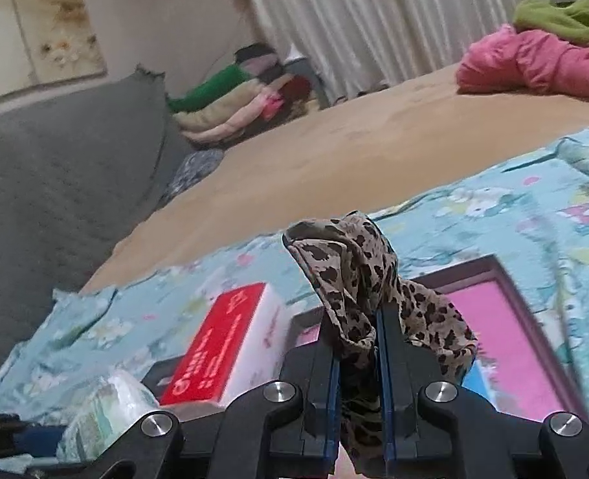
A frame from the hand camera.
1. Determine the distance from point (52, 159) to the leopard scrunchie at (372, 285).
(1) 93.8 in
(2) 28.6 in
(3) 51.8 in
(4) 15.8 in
3
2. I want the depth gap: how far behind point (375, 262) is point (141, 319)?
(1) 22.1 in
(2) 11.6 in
1
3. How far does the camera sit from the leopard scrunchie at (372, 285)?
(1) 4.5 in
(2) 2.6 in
1
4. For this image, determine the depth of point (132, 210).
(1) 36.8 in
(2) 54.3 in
2
